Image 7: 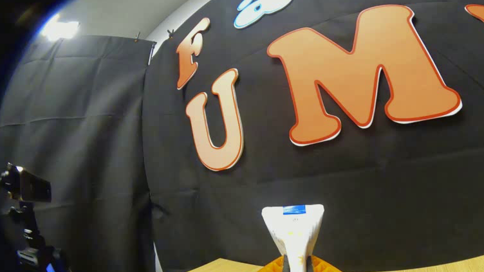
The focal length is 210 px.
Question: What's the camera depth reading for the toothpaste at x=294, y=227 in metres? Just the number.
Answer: 0.136

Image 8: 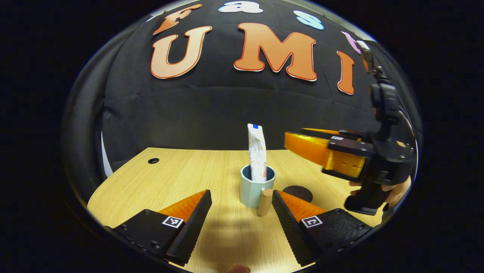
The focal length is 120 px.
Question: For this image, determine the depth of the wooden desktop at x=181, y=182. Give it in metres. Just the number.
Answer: 0.346

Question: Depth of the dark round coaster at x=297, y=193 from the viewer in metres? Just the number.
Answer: 0.309

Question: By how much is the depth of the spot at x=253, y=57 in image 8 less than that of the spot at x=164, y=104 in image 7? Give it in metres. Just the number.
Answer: 0.496

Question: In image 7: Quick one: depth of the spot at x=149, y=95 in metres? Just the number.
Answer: 0.986

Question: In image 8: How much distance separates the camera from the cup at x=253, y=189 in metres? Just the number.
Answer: 0.246

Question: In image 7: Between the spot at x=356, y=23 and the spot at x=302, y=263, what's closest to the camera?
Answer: spot at x=302, y=263

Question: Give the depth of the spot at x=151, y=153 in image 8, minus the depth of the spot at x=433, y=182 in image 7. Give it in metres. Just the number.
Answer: 0.270

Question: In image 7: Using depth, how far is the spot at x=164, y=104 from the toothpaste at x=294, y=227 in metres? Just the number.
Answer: 0.887

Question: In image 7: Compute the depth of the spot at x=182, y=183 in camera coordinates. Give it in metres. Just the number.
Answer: 0.783

